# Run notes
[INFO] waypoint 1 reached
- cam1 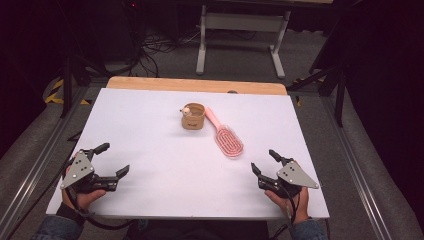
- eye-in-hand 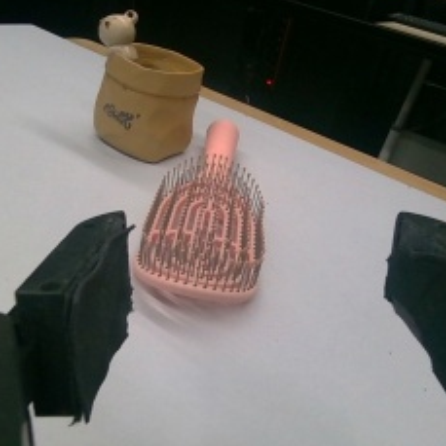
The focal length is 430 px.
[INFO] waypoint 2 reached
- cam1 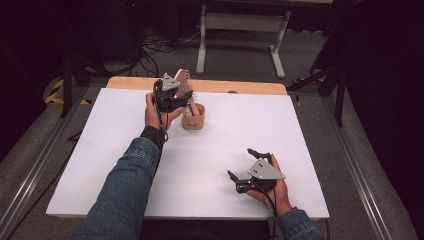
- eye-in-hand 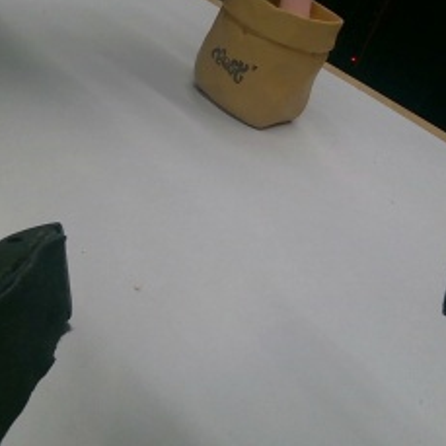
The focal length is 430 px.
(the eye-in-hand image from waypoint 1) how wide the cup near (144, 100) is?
approximately 3.1 inches
